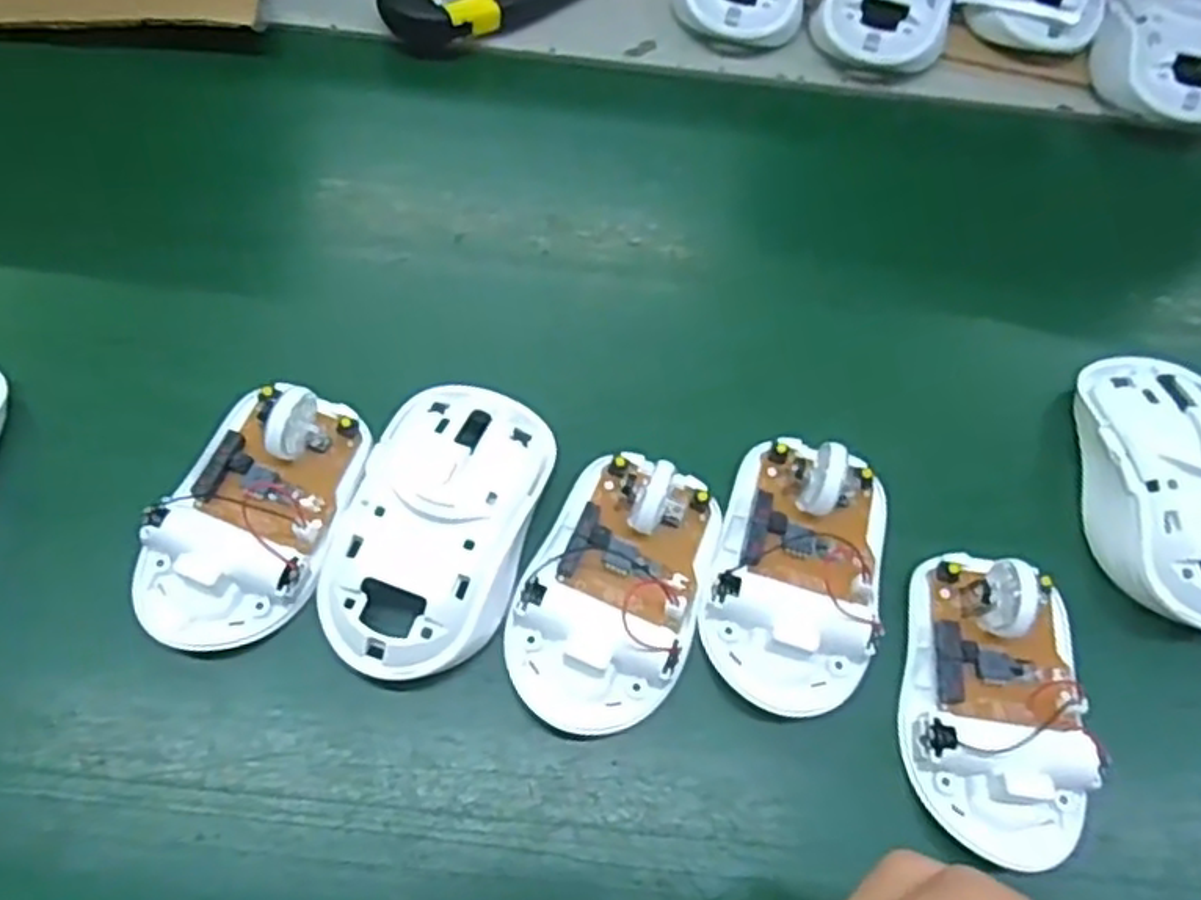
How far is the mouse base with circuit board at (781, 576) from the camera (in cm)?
30.3
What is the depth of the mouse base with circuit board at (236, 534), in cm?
30.3
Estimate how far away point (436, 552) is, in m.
0.286
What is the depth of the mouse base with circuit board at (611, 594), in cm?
29.8
